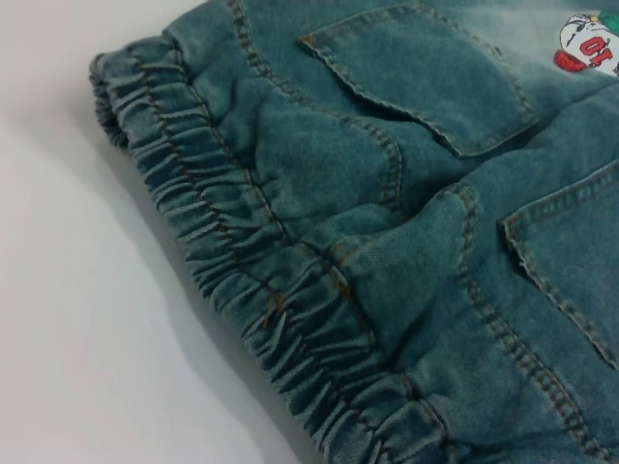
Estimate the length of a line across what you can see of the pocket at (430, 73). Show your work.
Real span ≈ 12.4 cm
Edges: (340, 22), (527, 128)
Span in the image = √((527 − 340)² + (128 − 22)²) = 215 px
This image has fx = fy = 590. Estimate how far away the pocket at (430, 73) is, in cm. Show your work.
Distance = focal length × real span / span in the image = 590 × 12.4 / 215 = 34.0 cm
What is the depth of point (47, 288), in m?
0.217
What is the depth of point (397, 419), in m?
0.213
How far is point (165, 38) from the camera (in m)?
0.265
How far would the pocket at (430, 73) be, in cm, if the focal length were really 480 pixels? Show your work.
Distance = focal length × real span / span in the image = 480 × 12.4 / 215 = 27.7 cm
